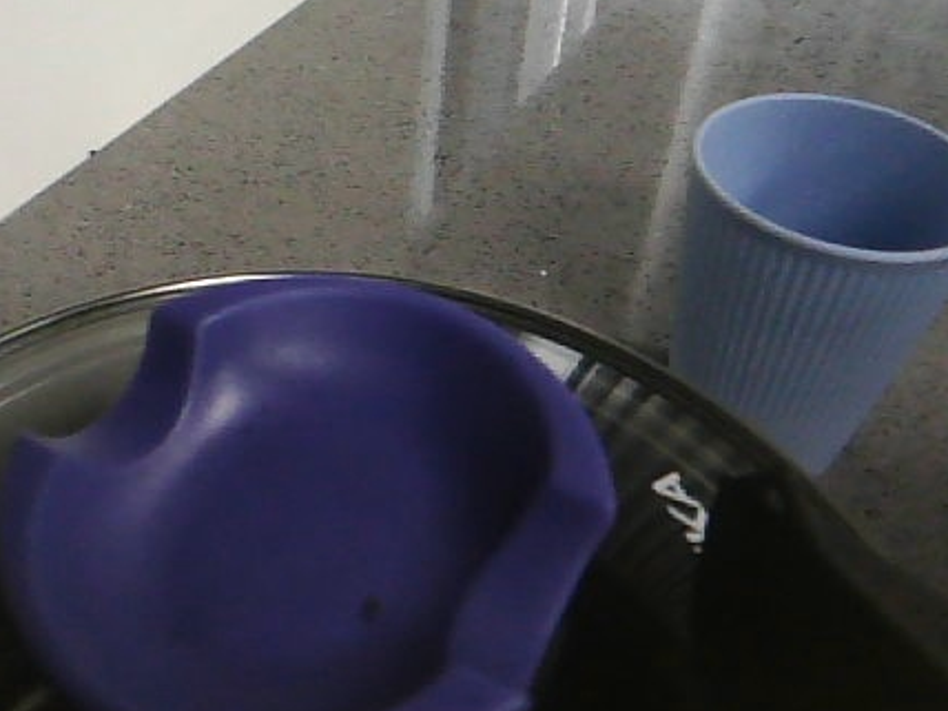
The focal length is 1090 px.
To be level with the pale blue ribbed cup at (838, 220), the gripper must still advance 230 mm.
With the gripper as reference, the pale blue ribbed cup at (838, 220) sits to the right.
